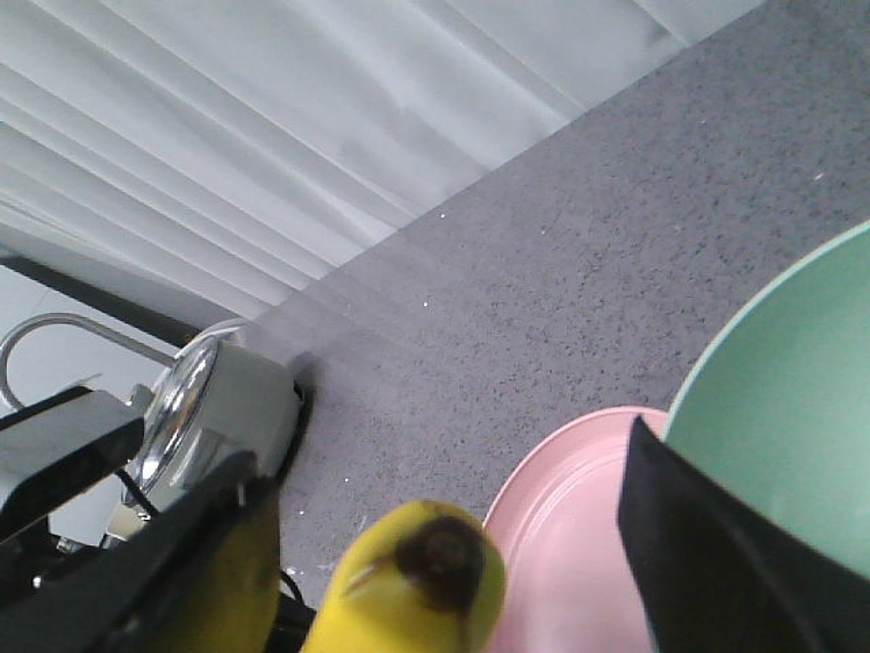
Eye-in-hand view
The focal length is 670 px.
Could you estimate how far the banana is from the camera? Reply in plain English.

Judging by eye, the banana is 12.2cm from the camera.

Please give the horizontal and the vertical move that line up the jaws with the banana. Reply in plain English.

Aiming the tool tip at the banana without moving forward requires 0.5cm left and 1.9cm down.

